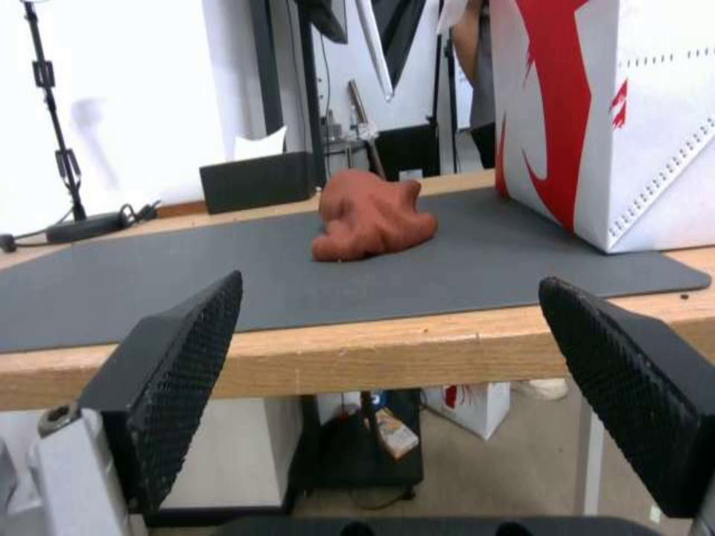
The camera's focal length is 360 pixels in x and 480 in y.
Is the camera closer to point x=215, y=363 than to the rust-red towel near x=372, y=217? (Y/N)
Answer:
Y
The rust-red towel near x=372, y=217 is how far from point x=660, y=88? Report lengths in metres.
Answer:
0.245 metres
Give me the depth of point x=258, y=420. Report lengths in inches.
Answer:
43.0 inches
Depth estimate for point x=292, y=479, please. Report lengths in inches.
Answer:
47.1 inches
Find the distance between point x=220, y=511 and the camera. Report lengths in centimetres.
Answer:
119.4 centimetres
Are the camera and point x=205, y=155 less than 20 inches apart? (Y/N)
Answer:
N
